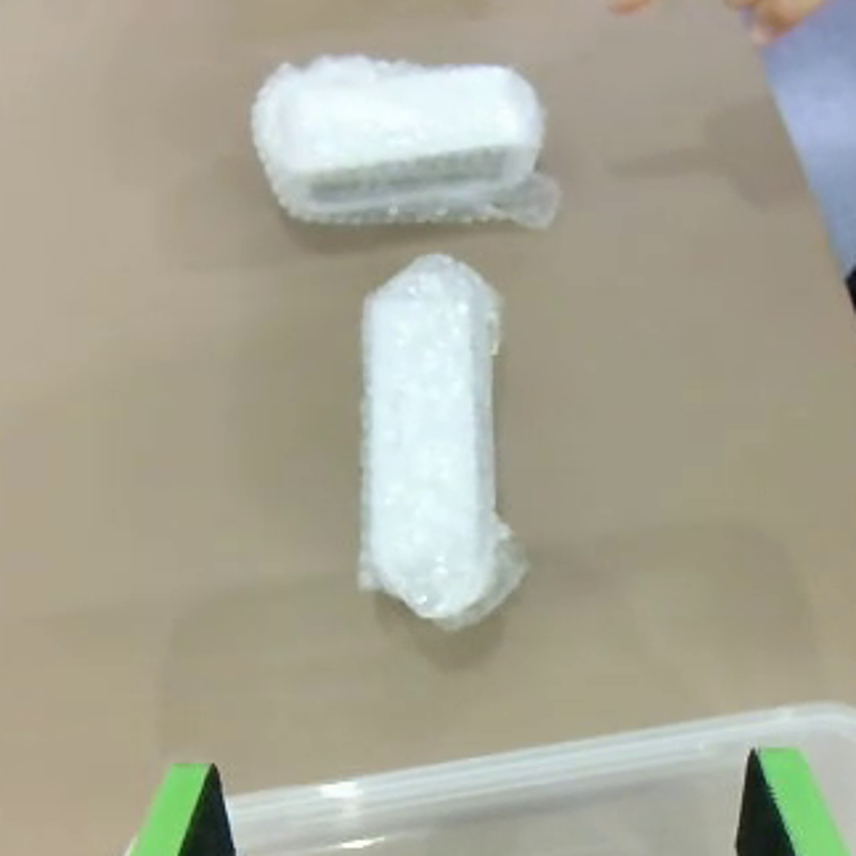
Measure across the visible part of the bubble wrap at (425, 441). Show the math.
Physical size ≈ 5.8 cm
Edges: (364, 441), (494, 441)
Size in the image = 494 - 364 = 130 px
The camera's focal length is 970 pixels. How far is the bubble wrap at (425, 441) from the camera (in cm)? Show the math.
Distance from the camera = focal length · physical size / size in the image = 970 · 5.8 / 130 = 43.3 cm
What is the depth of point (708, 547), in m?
0.502
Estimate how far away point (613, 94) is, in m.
0.592
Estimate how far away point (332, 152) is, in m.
0.476
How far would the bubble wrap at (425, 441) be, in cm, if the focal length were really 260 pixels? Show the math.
Distance from the camera = focal length · physical size / size in the image = 260 · 5.8 / 130 = 11.6 cm
